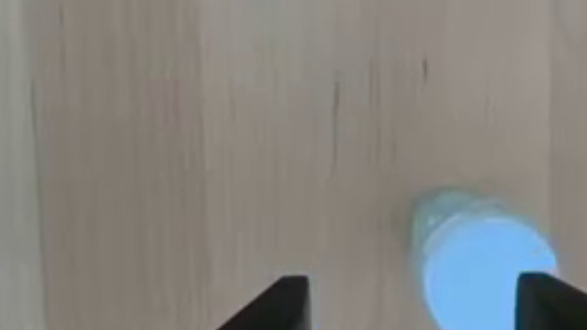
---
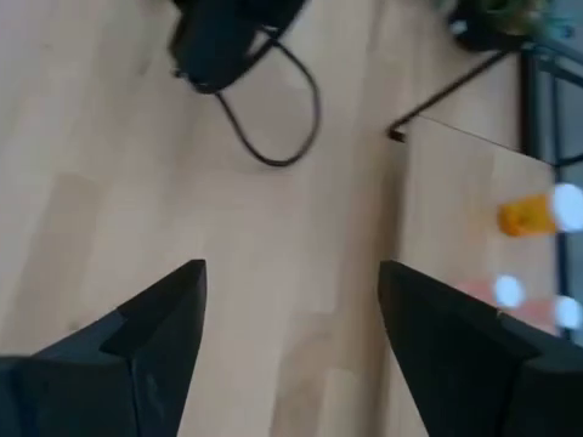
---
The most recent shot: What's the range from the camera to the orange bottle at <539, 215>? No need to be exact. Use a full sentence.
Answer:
Measured from the camera, the orange bottle at <539, 215> is 41 cm away.
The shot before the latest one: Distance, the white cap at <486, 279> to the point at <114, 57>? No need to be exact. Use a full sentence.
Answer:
The estimated distance from the point at <114, 57> to the white cap at <486, 279> is 12 cm.
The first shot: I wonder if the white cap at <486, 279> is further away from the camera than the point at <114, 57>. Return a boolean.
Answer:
false
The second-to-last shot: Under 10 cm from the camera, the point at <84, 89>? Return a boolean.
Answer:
false
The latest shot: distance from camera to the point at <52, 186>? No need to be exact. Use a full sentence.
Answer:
The scene depth at the point at <52, 186> is 32 cm.
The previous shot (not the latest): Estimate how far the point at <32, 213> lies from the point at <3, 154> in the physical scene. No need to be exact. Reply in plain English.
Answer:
Straight-line distance, the point at <3, 154> to the point at <32, 213>: 2 cm.
